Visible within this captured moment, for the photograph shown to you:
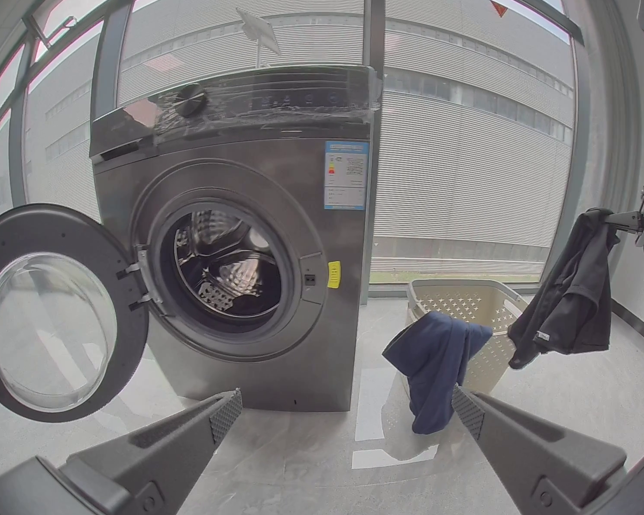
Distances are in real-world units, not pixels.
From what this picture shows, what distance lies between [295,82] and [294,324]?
44.8 centimetres

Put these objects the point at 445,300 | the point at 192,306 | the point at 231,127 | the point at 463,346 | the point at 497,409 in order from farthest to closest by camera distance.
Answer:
1. the point at 445,300
2. the point at 192,306
3. the point at 463,346
4. the point at 231,127
5. the point at 497,409

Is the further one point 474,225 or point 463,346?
point 474,225

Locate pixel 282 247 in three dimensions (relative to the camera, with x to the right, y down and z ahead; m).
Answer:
(-0.073, -0.018, 0.414)

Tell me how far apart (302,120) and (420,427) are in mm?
734

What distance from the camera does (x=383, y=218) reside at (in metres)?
1.168

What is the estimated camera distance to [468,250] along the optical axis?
1217mm

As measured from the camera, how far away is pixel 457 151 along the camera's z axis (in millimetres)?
1022

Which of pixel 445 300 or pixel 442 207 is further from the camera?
pixel 442 207

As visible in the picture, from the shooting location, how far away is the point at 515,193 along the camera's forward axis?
3.523 feet

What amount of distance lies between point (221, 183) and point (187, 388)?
63.6 centimetres

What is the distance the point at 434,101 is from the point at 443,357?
1188 mm

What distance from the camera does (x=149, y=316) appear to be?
0.486 m

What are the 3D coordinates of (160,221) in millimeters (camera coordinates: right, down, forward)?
(-326, -79, 405)

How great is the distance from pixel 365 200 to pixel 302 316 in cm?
26.6

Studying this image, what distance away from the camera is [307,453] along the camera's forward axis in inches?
18.78

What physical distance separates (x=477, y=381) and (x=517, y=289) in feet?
3.661

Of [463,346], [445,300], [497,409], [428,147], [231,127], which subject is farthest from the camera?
[428,147]

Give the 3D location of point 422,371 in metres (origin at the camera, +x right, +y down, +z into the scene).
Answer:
(0.244, 0.277, 0.474)

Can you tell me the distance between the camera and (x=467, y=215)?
44.84 inches

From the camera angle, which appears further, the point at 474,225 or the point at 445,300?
the point at 474,225

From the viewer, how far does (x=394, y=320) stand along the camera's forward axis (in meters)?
1.045

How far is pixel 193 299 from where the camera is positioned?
1.762ft
